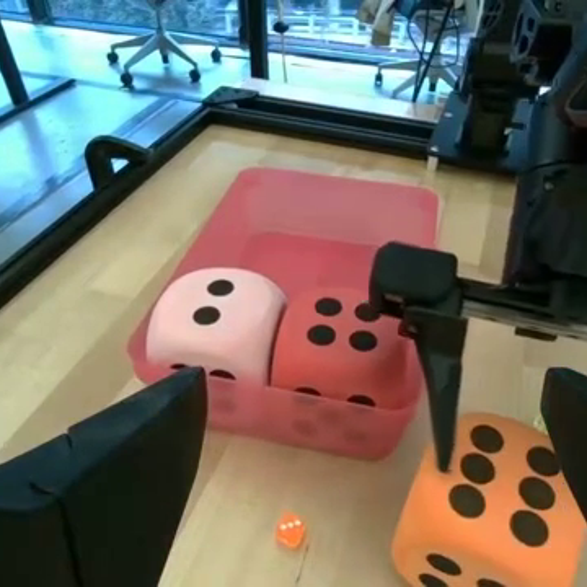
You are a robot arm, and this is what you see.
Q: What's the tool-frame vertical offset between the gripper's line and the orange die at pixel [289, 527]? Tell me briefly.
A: Target offset 175 millimetres down.
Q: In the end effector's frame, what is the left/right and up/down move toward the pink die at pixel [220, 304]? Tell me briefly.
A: Go 74 millimetres to the left and 62 millimetres down.
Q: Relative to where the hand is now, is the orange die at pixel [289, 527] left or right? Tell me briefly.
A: Left, that's it.
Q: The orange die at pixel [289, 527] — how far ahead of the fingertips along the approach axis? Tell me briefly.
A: 147 millimetres along the approach axis.
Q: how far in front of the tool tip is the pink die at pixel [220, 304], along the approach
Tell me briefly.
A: About 216 millimetres.
